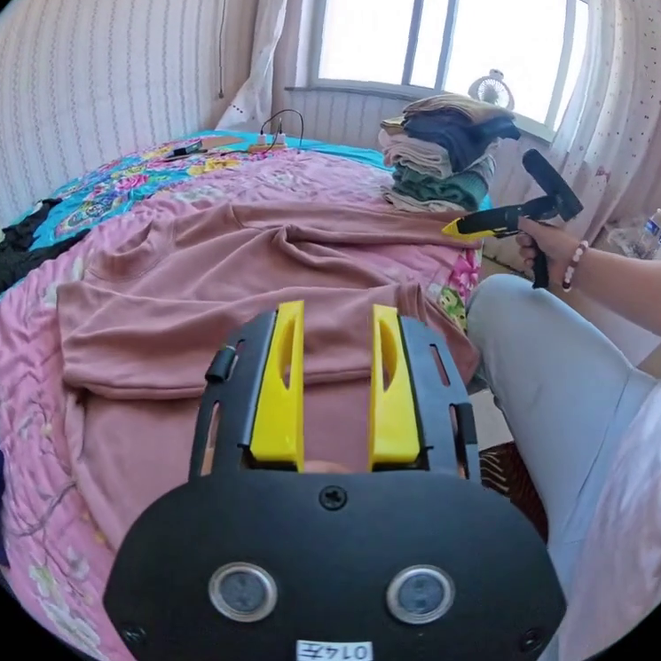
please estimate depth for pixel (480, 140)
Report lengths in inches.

16.1

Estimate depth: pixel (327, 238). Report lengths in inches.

16.7

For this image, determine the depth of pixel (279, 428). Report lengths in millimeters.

70

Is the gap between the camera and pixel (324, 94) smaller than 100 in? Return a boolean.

true

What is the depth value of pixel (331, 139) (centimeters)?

153.0

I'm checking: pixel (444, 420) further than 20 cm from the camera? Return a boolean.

false

